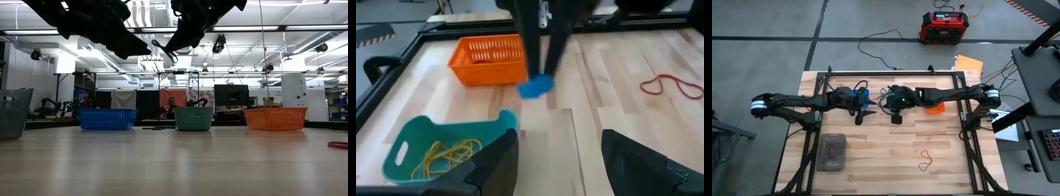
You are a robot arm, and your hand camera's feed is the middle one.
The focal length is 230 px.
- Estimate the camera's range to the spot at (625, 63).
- 48.6cm.
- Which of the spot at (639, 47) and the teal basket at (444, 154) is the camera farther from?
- The spot at (639, 47).
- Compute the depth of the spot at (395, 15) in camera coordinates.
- 318.9cm.
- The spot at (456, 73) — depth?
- 43.4cm.
